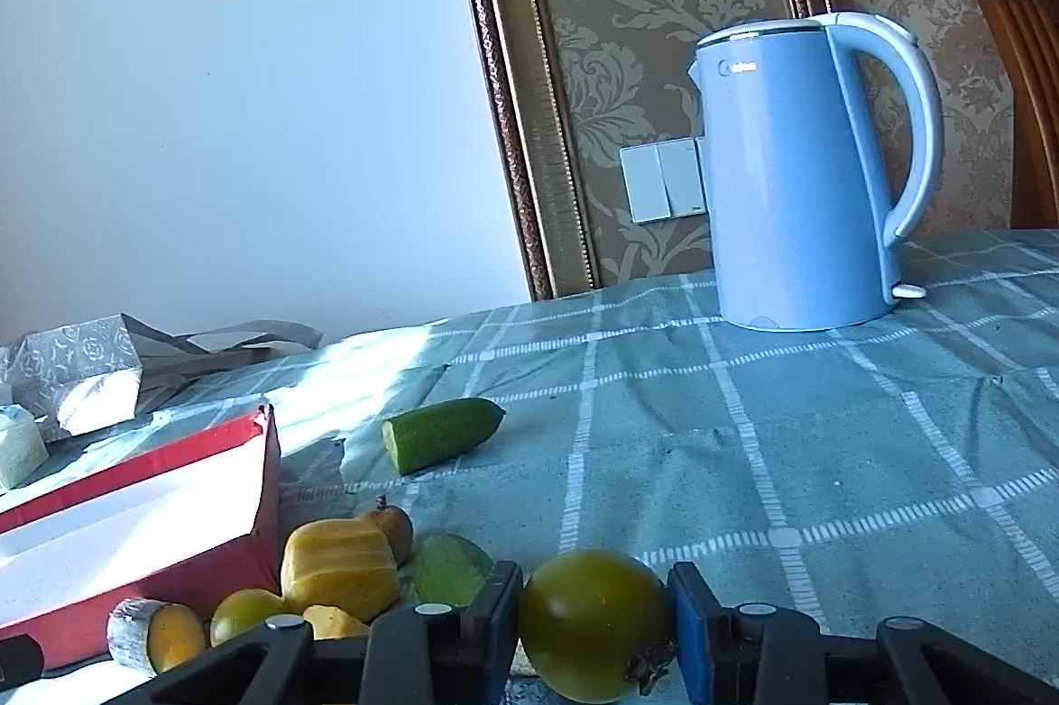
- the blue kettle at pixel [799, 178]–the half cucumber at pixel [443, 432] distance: 30.6 cm
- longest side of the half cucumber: 7.3 cm
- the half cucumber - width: 3.4 cm
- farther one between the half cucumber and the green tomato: the half cucumber
